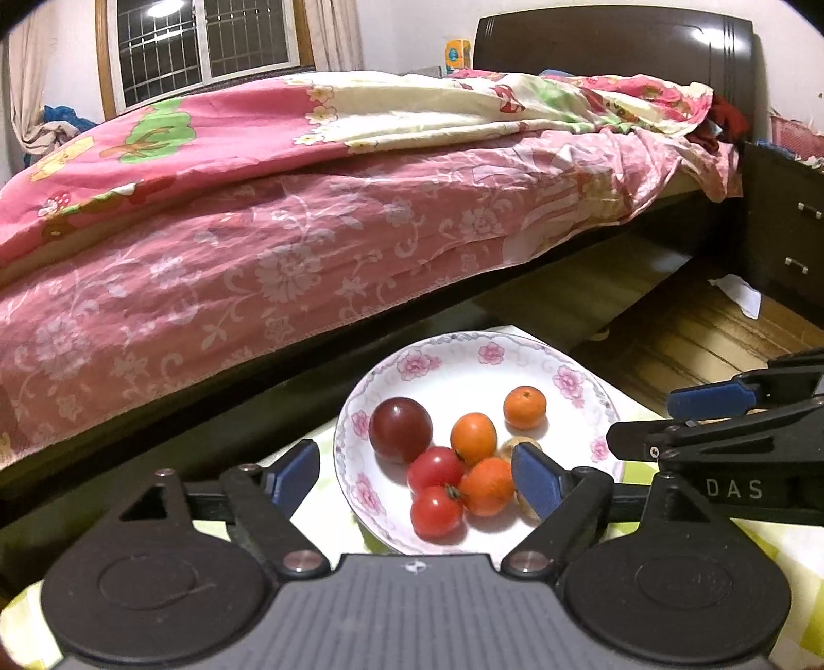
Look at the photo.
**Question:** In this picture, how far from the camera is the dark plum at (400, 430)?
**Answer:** 22.9 centimeters, roughly.

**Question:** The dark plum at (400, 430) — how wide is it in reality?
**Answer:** Best guess: 4.0 centimeters.

